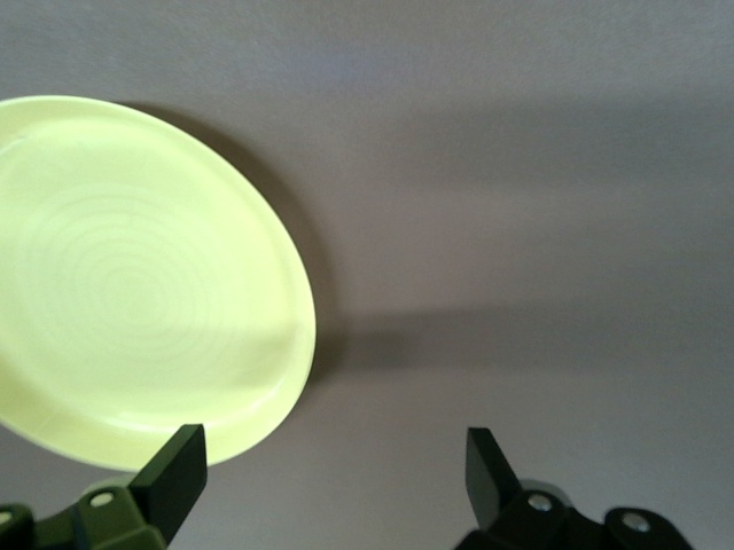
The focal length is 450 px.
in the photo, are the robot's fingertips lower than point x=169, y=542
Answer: no
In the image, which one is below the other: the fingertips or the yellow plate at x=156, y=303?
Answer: the fingertips
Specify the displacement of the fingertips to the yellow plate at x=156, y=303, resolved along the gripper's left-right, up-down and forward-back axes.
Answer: left by 9.0 centimeters, then up by 4.2 centimeters, then forward by 5.2 centimeters
